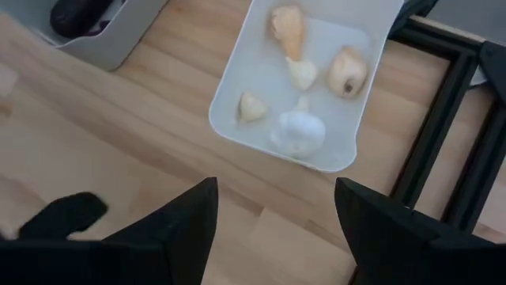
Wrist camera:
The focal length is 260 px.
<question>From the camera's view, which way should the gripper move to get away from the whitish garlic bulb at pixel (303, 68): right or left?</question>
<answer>left</answer>
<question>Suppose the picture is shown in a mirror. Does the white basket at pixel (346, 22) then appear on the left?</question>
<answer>yes</answer>
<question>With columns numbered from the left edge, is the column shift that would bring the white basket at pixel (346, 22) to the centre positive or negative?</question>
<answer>negative</answer>
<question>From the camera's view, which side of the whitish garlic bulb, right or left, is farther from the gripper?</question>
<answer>right</answer>
